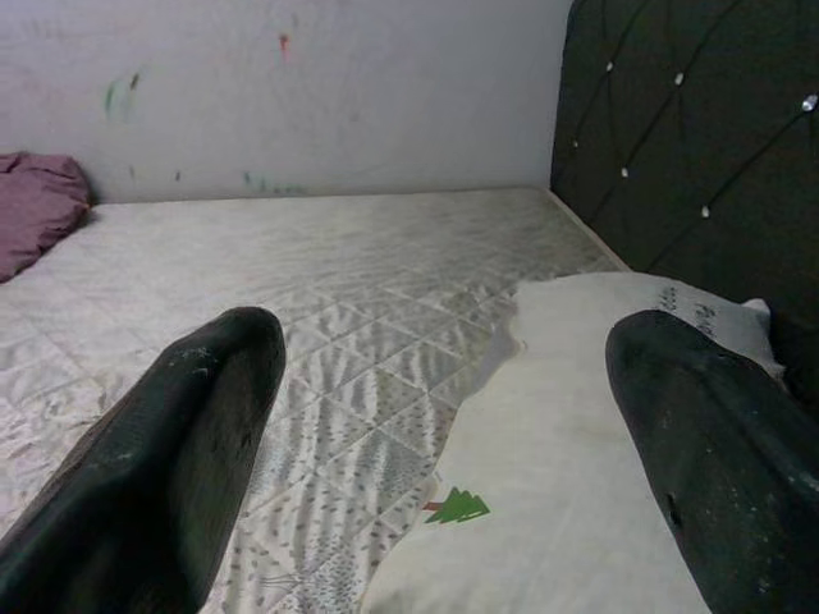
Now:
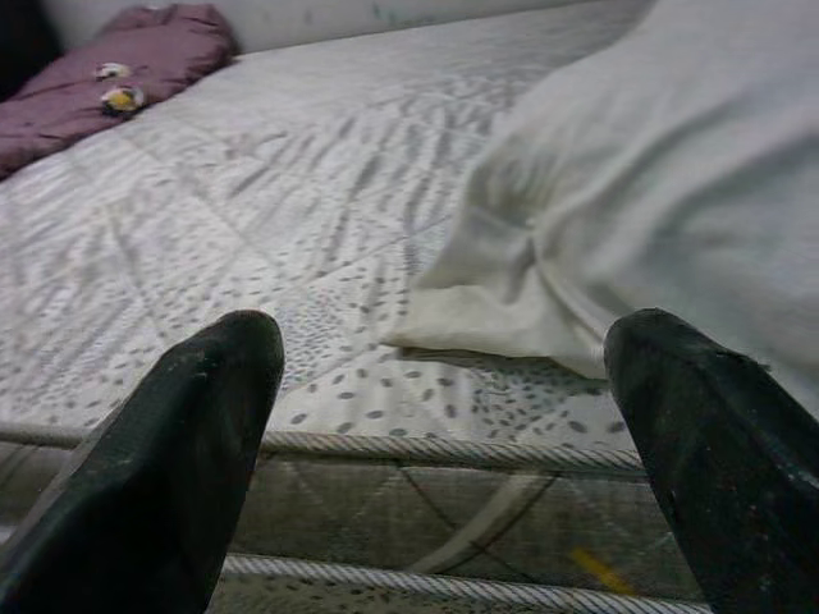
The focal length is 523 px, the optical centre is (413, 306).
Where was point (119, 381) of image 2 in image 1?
out of view
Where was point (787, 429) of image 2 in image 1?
on the gripper
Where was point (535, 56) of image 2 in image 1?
[398, 276]
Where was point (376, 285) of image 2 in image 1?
out of view
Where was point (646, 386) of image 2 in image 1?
on the gripper
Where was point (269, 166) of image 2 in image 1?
hidden
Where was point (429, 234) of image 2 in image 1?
[318, 574]
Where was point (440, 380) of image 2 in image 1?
out of view
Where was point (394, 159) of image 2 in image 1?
[278, 439]
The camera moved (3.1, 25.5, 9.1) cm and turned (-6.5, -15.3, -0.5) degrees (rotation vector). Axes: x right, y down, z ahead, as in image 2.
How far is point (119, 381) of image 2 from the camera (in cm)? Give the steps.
Match in image 1: out of view, so can't triangulate
Depth ≈ 33.8 cm
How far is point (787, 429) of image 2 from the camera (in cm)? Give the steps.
Match in image 1: it moves with the camera, so can't triangulate
Depth ≈ 5.9 cm
